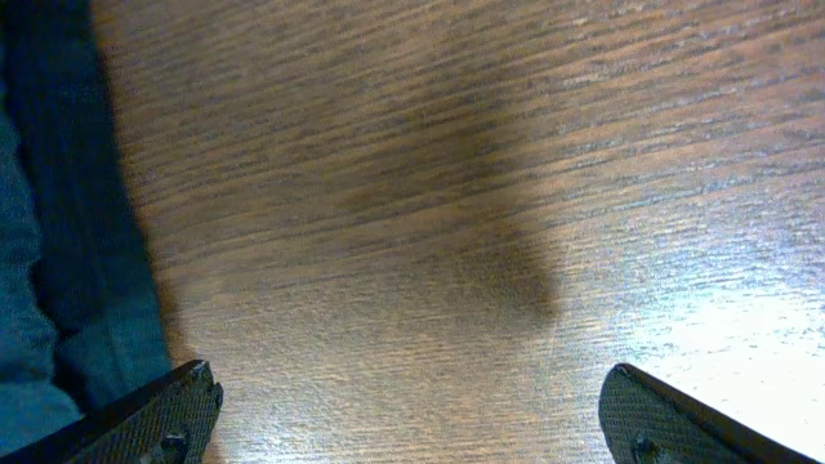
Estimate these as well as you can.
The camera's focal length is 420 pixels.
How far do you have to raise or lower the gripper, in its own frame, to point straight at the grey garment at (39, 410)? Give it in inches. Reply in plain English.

The TCP, moving up or down in the end effector's frame to center on the grey garment at (39, 410), needs to go 2.3 in down.

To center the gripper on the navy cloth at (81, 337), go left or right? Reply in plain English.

With respect to the fingers, the navy cloth at (81, 337) is located on the left.

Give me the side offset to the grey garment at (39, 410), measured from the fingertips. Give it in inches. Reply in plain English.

To be in line with the grey garment at (39, 410), the fingertips should slide 5.6 in left.

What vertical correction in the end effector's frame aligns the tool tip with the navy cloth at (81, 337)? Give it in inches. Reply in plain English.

In the gripper frame, the vertical correction needed to align with the navy cloth at (81, 337) is 1.0 in down.

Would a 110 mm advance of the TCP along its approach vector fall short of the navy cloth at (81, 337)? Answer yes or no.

No

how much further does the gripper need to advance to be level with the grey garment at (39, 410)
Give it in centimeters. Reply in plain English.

Projected onto the approach axis, the distance from the fingertips to the grey garment at (39, 410) comes to 4.3 cm.

